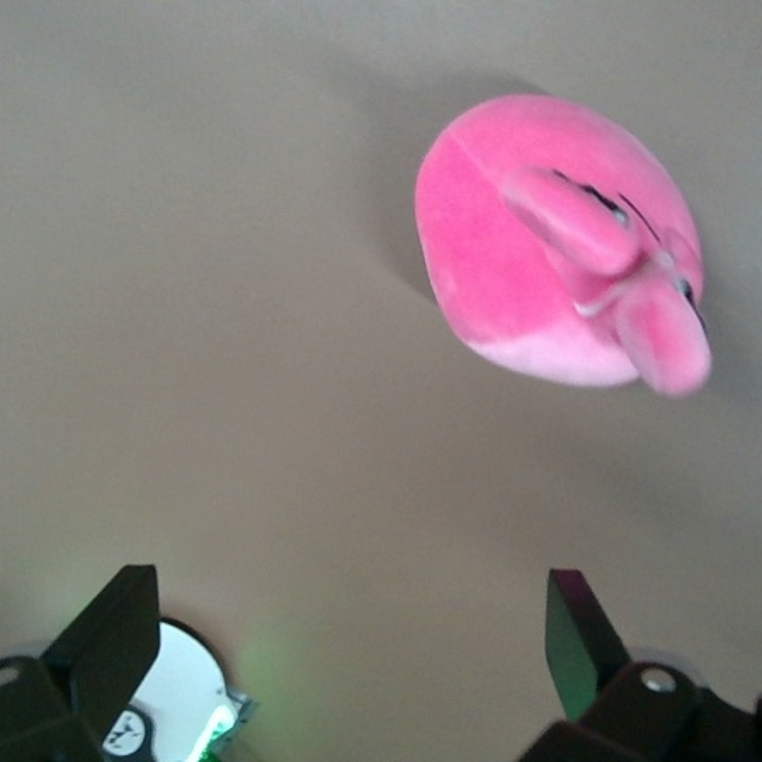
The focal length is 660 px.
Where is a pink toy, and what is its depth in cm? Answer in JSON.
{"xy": [562, 242], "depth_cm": 27.0}
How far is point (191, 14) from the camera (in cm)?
44.6
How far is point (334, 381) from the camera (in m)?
0.522
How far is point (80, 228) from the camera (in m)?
0.518
